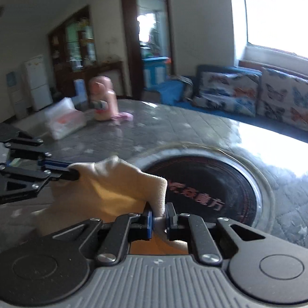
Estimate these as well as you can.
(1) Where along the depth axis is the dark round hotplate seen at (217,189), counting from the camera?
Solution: Its depth is about 11.6 in.
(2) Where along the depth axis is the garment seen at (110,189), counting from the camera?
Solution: Its depth is about 7.0 in.
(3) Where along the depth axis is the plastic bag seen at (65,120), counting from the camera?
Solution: Its depth is about 20.6 in.
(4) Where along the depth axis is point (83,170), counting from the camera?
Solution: Its depth is about 7.9 in.
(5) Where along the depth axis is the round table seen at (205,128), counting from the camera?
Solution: Its depth is about 19.4 in.
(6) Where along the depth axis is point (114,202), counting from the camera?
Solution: Its depth is about 6.8 in.
